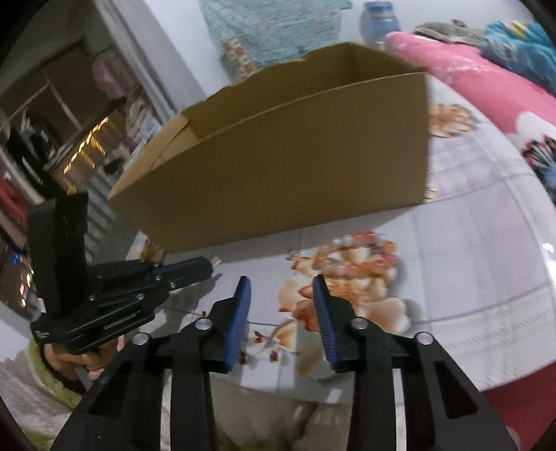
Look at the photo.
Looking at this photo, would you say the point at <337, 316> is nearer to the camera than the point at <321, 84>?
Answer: Yes.
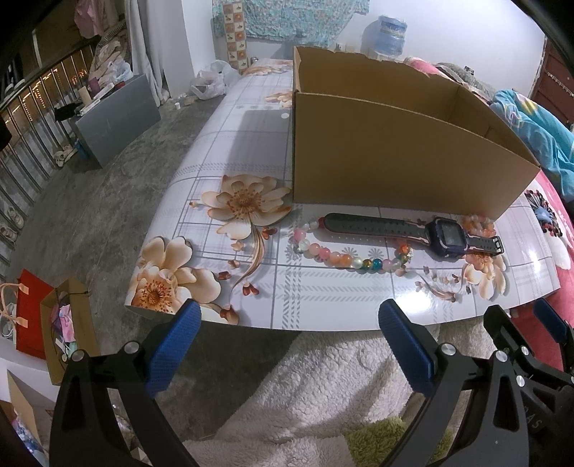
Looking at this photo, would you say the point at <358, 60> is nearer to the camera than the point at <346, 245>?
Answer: No.
